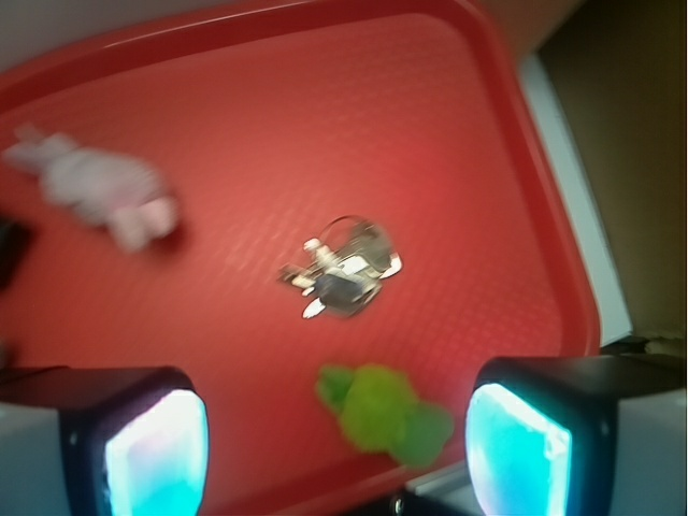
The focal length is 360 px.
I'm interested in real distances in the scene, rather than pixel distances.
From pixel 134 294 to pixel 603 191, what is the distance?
1.061 feet

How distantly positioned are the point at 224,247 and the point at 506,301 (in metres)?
0.190

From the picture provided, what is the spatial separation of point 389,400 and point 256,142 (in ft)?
0.579

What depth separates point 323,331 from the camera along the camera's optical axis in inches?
8.63

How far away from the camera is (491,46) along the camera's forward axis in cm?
24.3

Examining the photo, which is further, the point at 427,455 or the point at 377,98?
the point at 377,98

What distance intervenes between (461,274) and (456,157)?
0.082 m

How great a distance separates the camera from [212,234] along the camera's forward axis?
0.219 meters

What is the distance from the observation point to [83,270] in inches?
8.10

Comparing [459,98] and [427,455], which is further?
[459,98]

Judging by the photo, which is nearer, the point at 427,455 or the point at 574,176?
the point at 427,455

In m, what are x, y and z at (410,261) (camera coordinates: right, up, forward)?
(0.054, 0.001, 0.232)

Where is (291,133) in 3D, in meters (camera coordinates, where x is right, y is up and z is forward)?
(-0.023, 0.085, 0.232)

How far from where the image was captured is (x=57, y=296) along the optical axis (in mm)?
202

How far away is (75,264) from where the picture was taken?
0.205 metres

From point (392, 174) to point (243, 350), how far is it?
0.149 metres

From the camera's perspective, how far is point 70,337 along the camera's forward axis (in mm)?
200

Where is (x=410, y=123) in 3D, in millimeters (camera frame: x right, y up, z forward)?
(58, 97, 243)

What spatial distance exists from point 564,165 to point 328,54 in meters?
0.190

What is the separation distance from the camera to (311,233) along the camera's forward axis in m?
0.226

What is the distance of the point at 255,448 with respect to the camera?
206 millimetres
